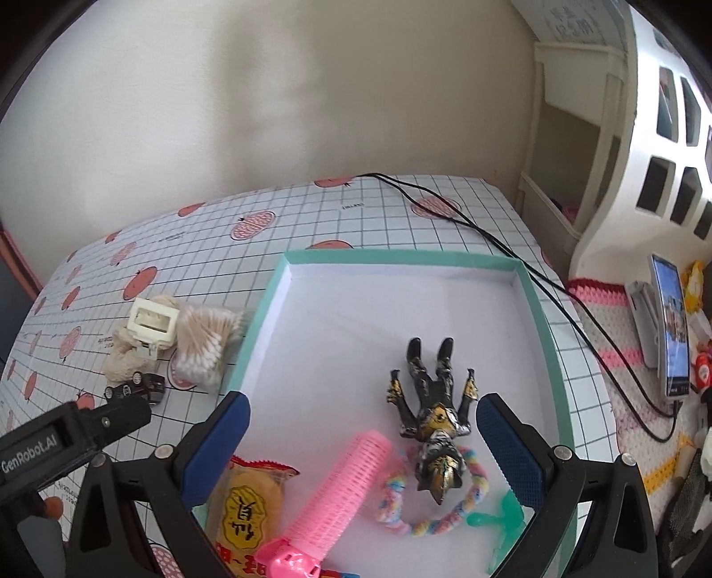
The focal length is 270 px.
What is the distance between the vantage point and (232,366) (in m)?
0.213

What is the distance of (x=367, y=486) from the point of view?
0.415 ft

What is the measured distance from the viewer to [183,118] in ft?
1.155

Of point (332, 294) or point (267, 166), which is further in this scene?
point (267, 166)

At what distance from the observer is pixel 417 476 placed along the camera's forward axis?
130 millimetres

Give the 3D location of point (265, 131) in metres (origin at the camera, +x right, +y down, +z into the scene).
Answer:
(-0.177, -0.338, 0.403)

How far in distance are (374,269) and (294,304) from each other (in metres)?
0.082

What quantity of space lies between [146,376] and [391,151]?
0.496 metres

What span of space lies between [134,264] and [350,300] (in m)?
0.405

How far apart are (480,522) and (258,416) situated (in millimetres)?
170

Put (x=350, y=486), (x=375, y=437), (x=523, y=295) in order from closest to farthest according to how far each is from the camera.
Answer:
(x=350, y=486), (x=375, y=437), (x=523, y=295)

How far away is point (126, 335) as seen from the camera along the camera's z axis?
0.654 ft

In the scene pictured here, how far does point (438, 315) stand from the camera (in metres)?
0.228

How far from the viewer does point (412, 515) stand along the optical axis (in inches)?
5.26

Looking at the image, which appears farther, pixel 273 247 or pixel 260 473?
pixel 273 247

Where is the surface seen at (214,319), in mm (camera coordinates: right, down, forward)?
(-130, 5, 219)

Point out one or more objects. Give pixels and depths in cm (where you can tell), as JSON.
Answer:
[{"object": "pastel braided ring", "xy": [426, 523]}, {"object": "teal box", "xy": [401, 257], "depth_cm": 24.8}]

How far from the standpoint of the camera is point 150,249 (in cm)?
37.1
